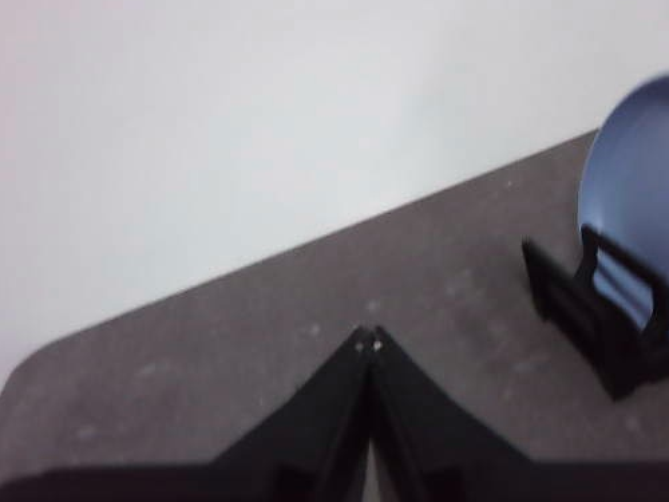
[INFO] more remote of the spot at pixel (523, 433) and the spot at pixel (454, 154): The spot at pixel (454, 154)
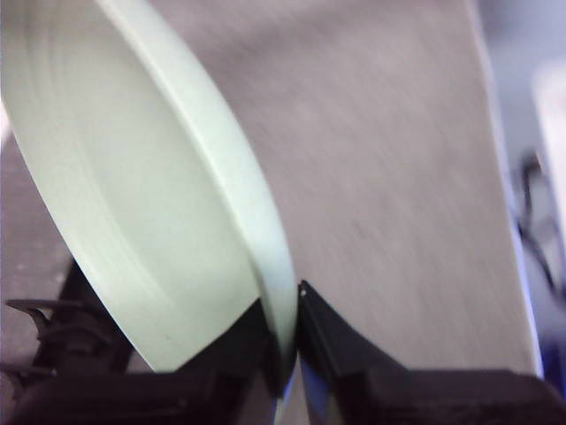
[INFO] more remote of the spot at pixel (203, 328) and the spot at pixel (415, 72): The spot at pixel (415, 72)
